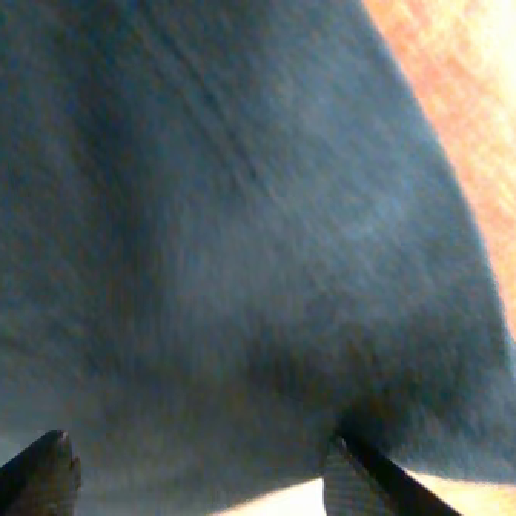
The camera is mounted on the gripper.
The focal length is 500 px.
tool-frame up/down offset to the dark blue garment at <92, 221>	up: 43 millimeters
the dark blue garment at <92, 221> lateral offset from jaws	left: 19 millimeters
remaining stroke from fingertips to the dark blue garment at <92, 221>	13 millimeters
